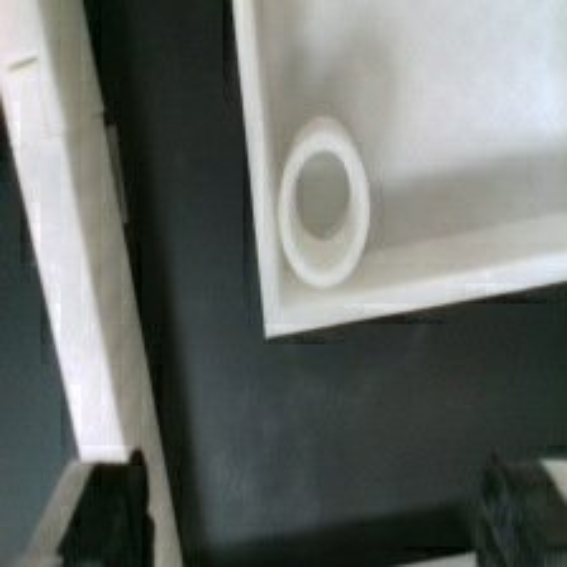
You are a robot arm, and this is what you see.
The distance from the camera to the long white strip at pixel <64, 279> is 155 mm.
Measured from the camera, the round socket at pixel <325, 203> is 170 mm away.
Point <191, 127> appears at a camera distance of 167 mm.
